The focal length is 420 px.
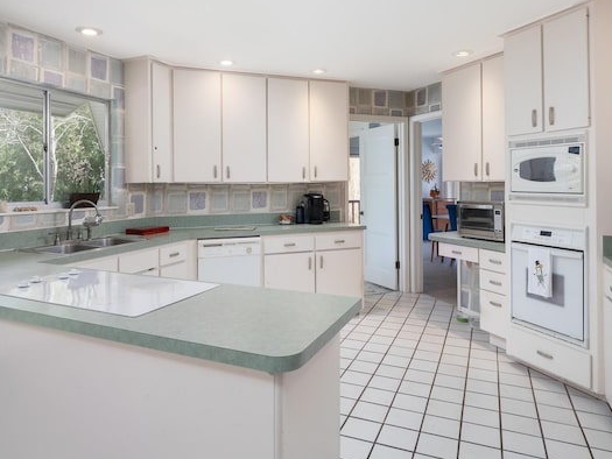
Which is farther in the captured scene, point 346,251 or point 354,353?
point 346,251

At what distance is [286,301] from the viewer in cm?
146

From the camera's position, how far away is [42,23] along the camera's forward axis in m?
2.67

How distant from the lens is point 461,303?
13.9 ft

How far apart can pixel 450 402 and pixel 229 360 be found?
2.02 meters

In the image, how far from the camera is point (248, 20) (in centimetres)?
274

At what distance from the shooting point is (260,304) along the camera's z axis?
1412mm

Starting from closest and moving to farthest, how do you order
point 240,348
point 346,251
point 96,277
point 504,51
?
point 240,348 → point 96,277 → point 504,51 → point 346,251

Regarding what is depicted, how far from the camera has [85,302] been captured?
4.59 feet

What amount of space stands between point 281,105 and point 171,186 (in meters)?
1.34

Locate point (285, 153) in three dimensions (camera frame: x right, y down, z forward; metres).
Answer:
(-0.21, -0.76, 4.20)

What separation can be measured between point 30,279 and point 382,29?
2.65 metres

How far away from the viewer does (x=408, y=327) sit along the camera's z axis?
394cm

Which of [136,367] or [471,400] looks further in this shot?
[471,400]

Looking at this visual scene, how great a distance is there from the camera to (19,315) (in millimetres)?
1349

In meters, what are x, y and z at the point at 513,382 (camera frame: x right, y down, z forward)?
(1.35, 1.00, 2.88)

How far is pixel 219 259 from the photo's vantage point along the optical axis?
3.73 meters

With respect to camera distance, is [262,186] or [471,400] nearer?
[471,400]

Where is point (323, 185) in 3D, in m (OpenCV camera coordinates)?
(0.19, -0.50, 4.79)

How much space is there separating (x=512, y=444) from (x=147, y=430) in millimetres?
1848

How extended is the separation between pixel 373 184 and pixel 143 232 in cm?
303

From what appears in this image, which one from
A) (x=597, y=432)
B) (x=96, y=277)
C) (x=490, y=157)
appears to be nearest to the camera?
(x=96, y=277)

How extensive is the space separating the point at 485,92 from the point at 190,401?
139 inches
